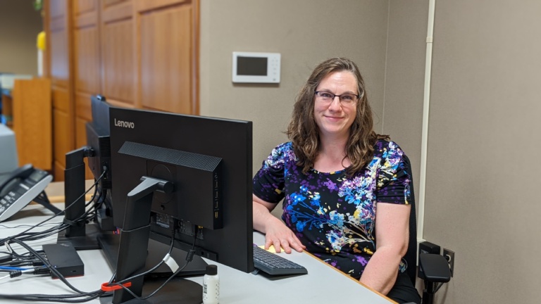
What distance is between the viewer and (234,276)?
1557 mm

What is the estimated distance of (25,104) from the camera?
540cm

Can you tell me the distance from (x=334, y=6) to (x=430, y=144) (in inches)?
32.2

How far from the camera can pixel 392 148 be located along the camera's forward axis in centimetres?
199

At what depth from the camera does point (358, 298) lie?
1431 millimetres

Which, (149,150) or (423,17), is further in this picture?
(423,17)

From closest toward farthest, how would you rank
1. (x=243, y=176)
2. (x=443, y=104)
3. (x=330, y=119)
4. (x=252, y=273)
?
(x=243, y=176) → (x=252, y=273) → (x=330, y=119) → (x=443, y=104)

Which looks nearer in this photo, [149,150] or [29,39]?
[149,150]

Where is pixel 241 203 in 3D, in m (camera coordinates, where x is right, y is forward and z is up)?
(-0.07, 1.28, -0.12)

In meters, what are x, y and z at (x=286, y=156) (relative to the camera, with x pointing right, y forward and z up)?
(0.06, 2.15, -0.02)

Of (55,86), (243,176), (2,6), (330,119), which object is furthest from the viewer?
(2,6)

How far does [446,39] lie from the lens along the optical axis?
2.44 meters

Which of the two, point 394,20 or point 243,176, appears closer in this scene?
point 243,176

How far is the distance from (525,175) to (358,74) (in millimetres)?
751

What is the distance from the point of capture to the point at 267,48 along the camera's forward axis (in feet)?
8.48

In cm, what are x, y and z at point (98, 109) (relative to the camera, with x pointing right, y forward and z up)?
(-60, 190, 15)

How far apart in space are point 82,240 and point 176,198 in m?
0.64

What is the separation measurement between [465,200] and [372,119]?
2.16 ft

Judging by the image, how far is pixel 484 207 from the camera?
90.0 inches

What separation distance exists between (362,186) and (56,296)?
3.50 feet

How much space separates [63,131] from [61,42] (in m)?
0.84

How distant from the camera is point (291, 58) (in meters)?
2.65

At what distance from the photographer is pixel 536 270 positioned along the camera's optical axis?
2090 mm
